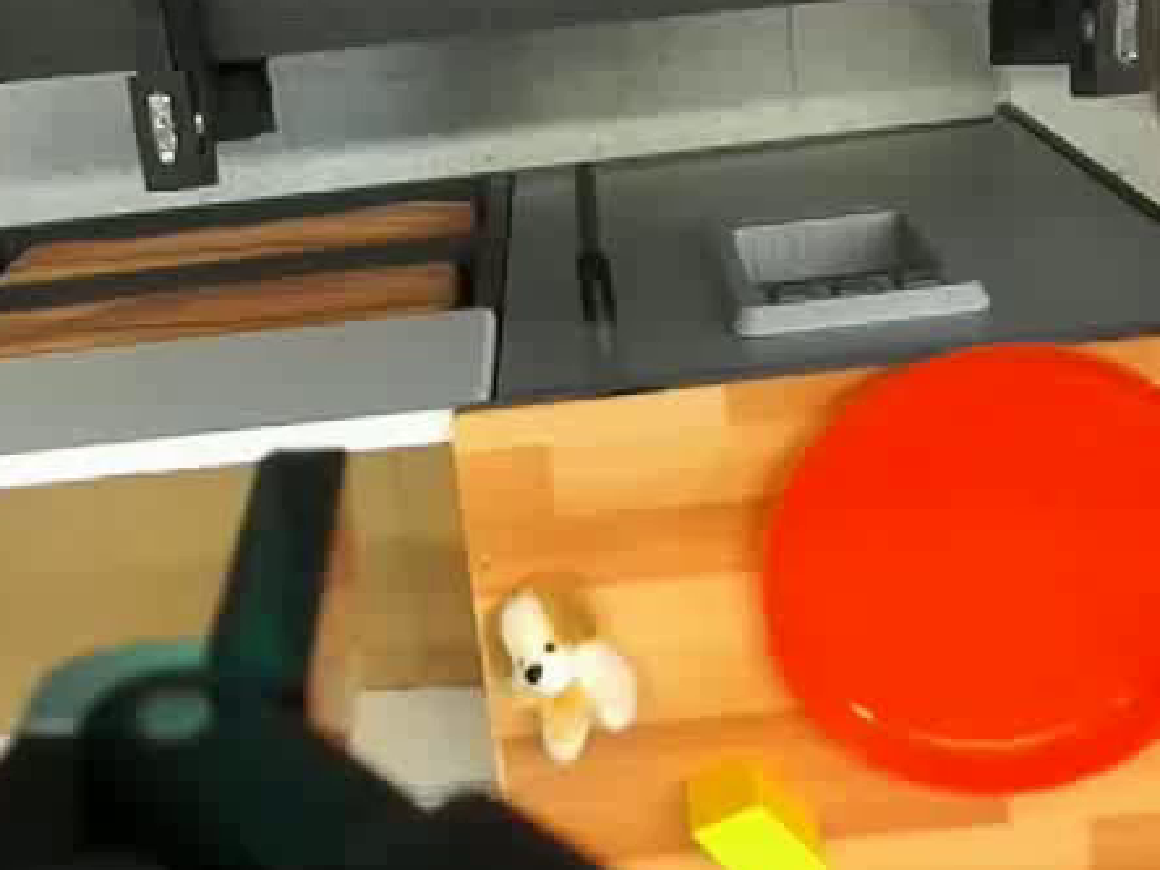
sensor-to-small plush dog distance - 71 cm.
